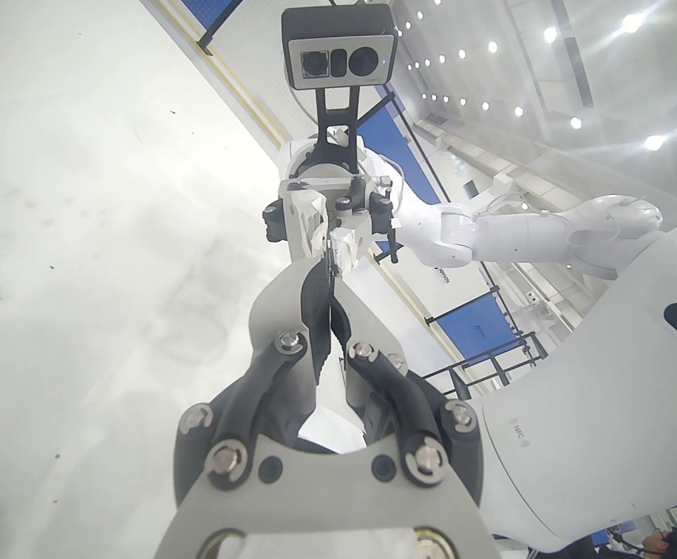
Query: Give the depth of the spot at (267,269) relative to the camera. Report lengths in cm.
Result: Its depth is about 41.5 cm.
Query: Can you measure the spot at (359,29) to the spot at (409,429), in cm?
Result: Somewhere around 19.9 cm.
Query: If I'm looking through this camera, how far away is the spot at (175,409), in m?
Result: Approximately 0.206 m.
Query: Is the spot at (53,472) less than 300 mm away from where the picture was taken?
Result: Yes.
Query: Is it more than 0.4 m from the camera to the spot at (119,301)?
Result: No.
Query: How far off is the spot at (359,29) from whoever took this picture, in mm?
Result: 151 mm.
